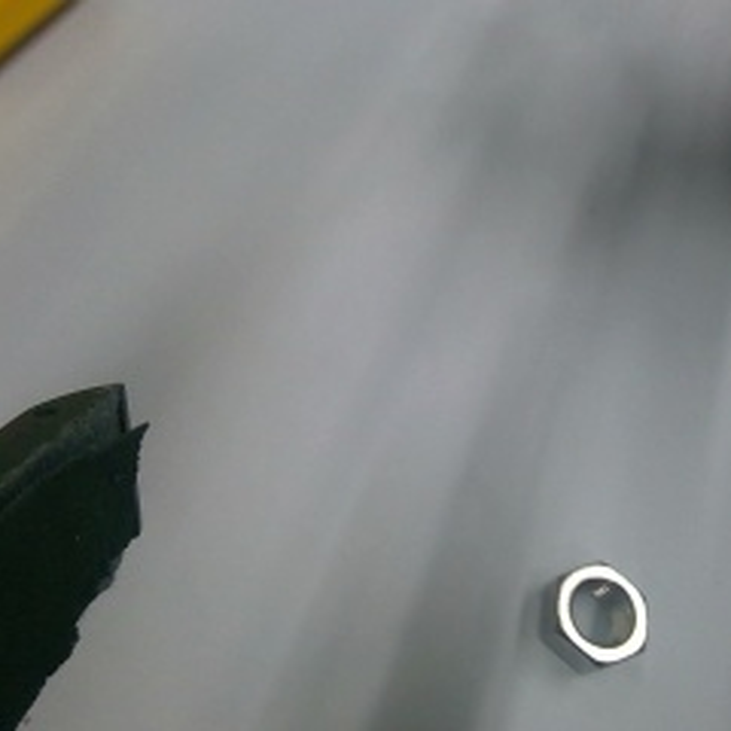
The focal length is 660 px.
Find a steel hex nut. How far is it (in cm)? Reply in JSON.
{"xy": [595, 601], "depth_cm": 15.5}
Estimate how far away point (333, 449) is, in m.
0.173
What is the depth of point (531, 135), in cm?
24.4
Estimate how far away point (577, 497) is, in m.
0.174
